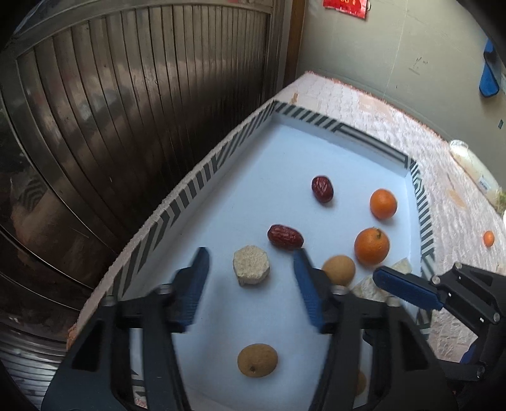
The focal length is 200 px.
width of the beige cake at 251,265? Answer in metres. ~0.025 metres
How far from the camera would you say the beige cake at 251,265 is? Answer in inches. ~5.1 inches
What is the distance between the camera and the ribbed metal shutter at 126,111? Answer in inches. ~7.4 inches
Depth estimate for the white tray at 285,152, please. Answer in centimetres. ~22.4 centimetres
